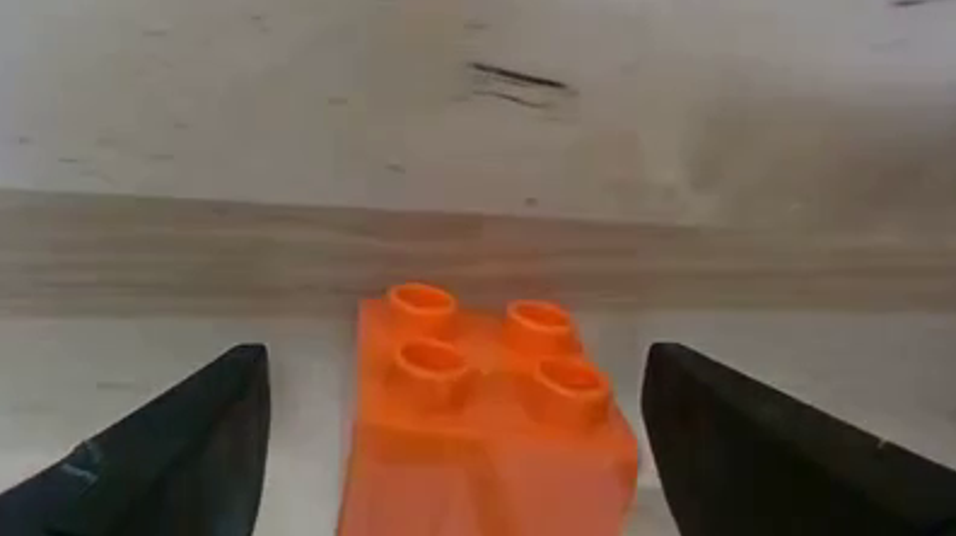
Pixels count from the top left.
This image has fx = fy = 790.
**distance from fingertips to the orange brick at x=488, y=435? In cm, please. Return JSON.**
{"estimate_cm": 2.7}

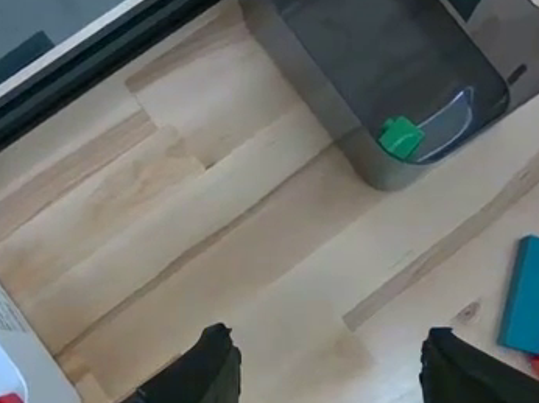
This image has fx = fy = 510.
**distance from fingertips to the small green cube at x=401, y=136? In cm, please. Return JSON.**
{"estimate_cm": 22.5}

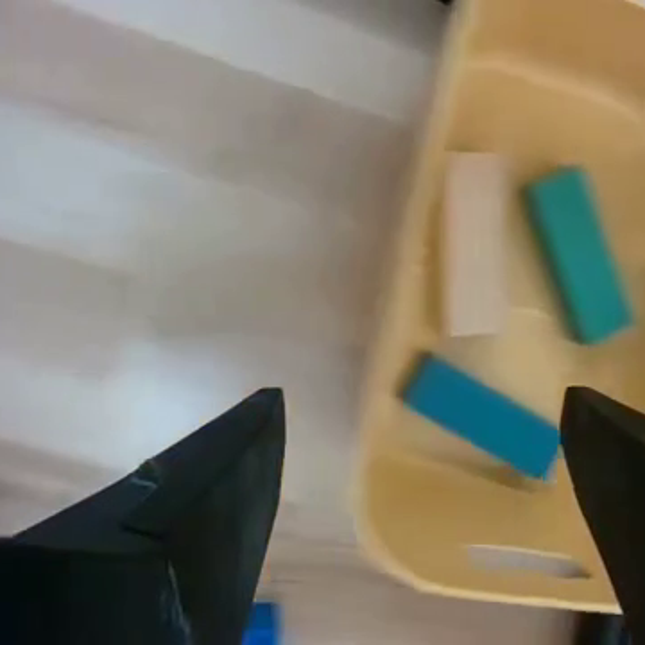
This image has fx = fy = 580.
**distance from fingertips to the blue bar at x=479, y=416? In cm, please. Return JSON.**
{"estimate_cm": 13.4}

